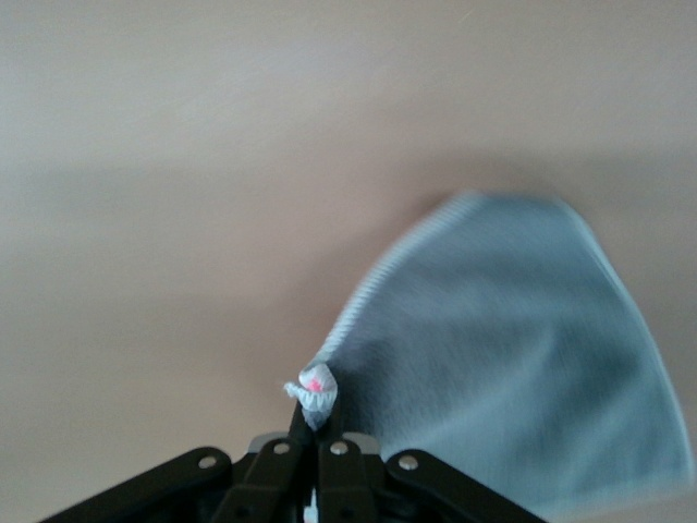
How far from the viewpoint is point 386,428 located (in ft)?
0.622

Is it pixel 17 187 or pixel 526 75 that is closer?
pixel 526 75

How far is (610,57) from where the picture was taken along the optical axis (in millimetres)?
196

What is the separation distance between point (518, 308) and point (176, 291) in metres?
0.202

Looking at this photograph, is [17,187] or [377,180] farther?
[17,187]

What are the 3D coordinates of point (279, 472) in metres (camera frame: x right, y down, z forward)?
(-0.018, 0.053, 0.107)

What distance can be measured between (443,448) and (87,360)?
0.245m

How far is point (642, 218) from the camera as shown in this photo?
0.702 feet

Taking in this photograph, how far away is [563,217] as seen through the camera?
0.218 metres

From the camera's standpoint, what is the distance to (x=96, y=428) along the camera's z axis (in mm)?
308

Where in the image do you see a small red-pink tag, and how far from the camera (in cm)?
[316, 384], 15.2 cm

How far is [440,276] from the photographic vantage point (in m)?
0.211

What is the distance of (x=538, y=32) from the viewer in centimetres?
19.7

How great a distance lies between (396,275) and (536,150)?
0.095 metres

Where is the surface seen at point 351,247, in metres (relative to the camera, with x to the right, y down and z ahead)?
(0.000, -0.009, 0.240)

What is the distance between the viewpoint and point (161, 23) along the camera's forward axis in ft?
0.718

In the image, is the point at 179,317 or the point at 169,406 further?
the point at 169,406

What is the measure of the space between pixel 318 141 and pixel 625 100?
0.152 m
